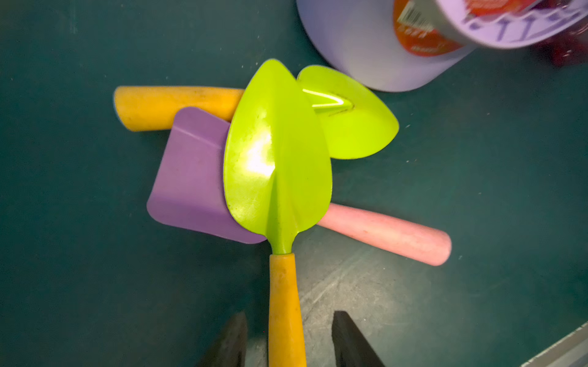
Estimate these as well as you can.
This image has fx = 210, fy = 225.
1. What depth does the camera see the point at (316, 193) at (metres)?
Its depth is about 0.120m.
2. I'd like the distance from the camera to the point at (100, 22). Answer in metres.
The camera is 0.148m from the point at (100, 22).
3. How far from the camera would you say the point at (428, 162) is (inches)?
Close to 7.2in.
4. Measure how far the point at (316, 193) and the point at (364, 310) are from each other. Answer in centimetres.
It comes to 9.8cm.
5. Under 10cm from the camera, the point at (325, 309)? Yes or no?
No.
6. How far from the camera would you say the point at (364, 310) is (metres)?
The depth is 0.155m.
